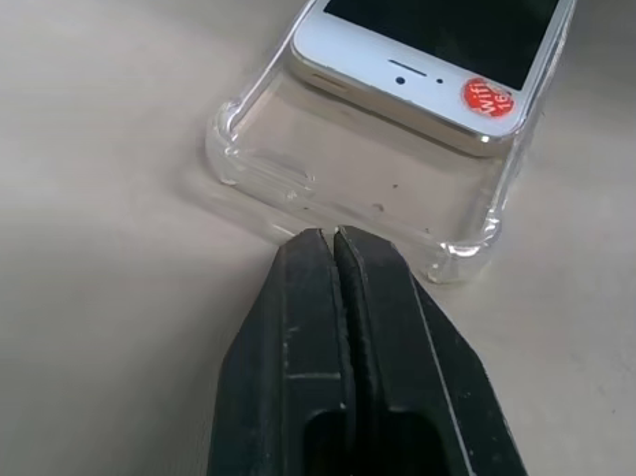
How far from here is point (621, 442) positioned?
0.10 m

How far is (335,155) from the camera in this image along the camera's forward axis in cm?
11.8

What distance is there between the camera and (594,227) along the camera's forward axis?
4.68 inches

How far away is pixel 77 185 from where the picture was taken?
106 mm

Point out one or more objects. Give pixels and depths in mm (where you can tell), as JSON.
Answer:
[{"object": "red sticker", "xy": [487, 96], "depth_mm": 119}, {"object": "clear plastic phone case", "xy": [359, 175]}]

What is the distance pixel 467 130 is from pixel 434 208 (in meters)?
0.02

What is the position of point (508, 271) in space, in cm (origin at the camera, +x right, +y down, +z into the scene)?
(3.8, 0.7, 11.2)

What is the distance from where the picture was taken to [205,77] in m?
0.12

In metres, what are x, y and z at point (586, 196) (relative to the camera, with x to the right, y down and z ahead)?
(0.059, -0.009, 0.122)

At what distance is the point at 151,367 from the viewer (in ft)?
0.30

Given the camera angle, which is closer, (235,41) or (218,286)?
(218,286)

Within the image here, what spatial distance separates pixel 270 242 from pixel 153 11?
0.07 meters

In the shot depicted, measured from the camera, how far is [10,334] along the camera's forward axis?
0.296ft

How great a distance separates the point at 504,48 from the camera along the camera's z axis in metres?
0.12

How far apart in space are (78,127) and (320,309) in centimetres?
7.5
